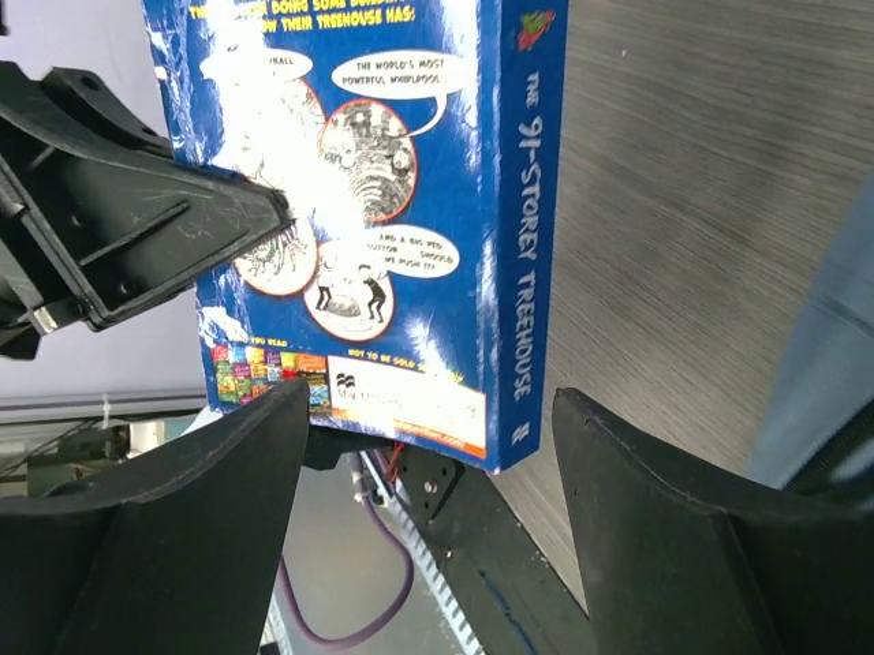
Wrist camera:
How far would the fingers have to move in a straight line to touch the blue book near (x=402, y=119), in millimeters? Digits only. 79
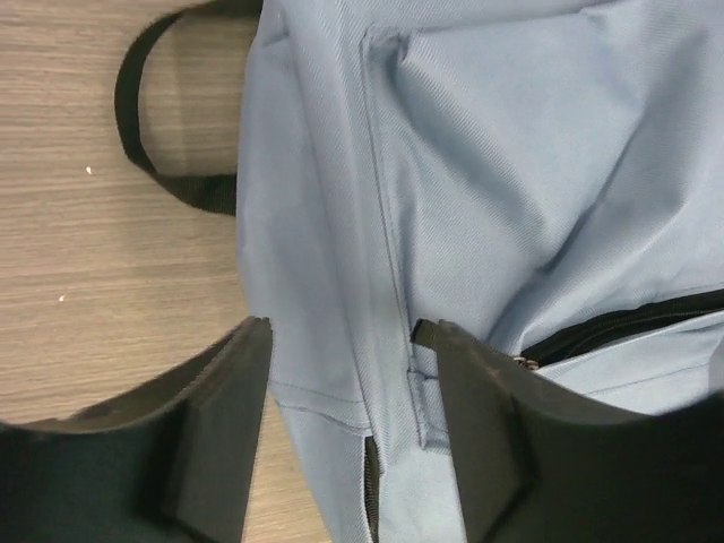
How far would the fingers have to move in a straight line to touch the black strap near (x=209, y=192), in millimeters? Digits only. 144
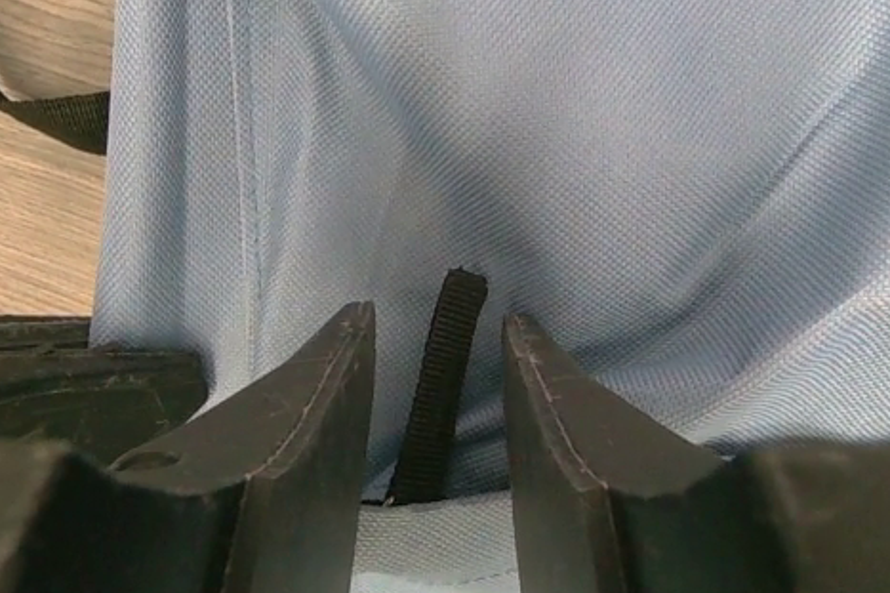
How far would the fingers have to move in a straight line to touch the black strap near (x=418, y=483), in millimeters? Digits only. 31
